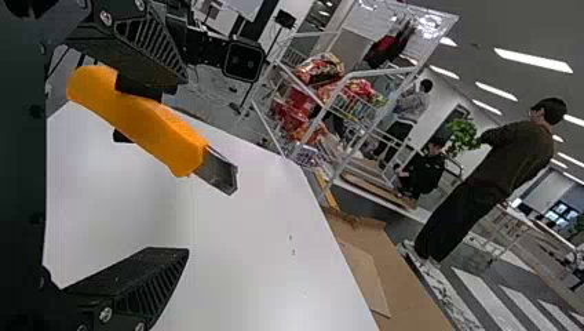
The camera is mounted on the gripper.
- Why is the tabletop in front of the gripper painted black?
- It's white, not black.
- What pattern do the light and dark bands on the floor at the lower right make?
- Stripes
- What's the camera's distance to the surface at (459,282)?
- 2963mm.
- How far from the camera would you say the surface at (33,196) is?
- 84mm.
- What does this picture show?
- A robot gripper holds an orange-handled cutting tool over a table, with people and a metal-framed rack in the room behind.
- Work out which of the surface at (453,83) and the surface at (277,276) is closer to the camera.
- The surface at (277,276).
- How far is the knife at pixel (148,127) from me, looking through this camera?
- 182mm.
